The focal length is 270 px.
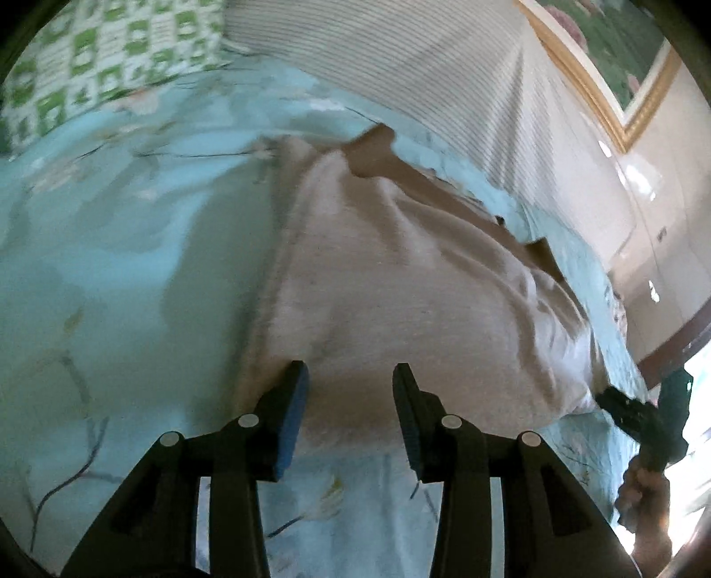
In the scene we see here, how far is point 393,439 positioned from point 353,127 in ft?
1.119

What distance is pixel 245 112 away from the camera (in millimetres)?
225

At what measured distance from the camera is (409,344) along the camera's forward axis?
0.152 m

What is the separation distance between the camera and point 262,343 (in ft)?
0.394

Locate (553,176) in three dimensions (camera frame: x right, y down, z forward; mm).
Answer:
(477, -289, 465)

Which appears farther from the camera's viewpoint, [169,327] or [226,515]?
[169,327]

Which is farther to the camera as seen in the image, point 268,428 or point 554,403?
point 554,403

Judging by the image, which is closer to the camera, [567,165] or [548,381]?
[548,381]

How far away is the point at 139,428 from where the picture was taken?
78 mm

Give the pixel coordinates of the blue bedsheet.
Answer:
[111, 266]

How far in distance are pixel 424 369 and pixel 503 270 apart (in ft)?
0.492

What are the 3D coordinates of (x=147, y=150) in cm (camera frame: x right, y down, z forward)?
(-16.3, -12.0, 15.1)

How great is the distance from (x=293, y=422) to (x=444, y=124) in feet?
1.689

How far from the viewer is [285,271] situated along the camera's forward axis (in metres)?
0.145

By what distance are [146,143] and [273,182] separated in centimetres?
12.4

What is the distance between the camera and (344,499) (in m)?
0.106

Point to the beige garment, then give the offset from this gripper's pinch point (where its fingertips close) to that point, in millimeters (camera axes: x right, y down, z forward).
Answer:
(413,284), offset (41, -44, 43)

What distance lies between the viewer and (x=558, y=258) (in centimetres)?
45.0

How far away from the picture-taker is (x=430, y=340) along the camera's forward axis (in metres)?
0.159
